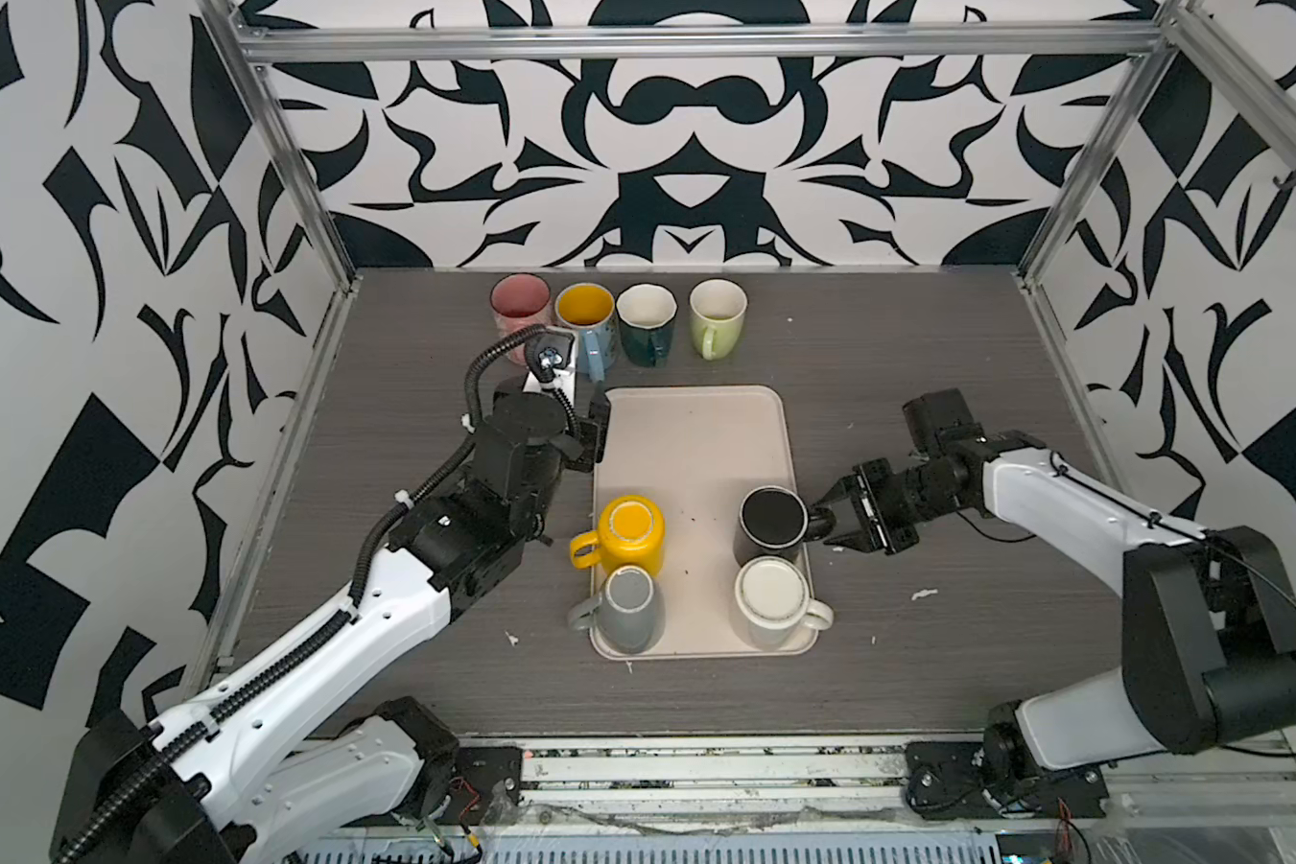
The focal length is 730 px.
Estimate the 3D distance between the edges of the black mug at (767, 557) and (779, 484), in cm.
8.7
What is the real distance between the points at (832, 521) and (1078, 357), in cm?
58.7
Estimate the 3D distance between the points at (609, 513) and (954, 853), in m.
0.483
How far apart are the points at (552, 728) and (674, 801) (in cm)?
15.1
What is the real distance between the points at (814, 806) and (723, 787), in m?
0.094
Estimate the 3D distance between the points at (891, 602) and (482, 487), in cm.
55.7
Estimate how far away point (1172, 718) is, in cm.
45.5
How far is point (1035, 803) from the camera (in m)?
0.690
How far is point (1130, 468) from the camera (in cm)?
104.9
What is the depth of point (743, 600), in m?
0.801
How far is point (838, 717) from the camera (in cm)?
79.9
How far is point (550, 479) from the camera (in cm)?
59.4
